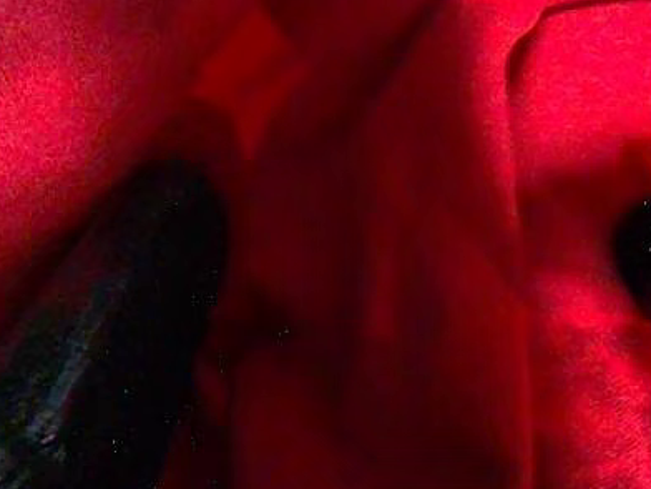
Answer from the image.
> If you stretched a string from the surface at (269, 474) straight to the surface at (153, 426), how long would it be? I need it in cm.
2.2 cm.
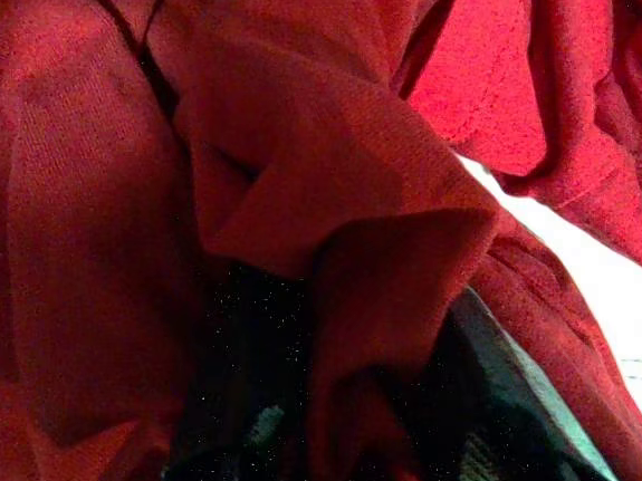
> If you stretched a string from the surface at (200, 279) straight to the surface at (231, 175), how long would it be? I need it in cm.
2.0 cm.
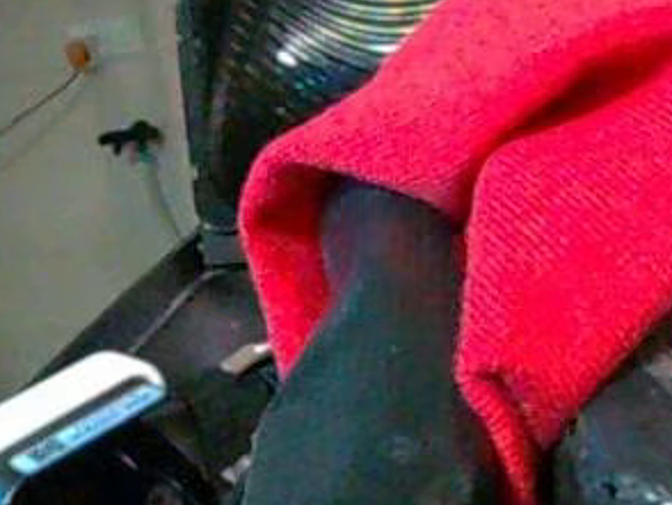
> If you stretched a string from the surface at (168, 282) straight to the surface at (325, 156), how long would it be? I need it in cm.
81.1 cm.
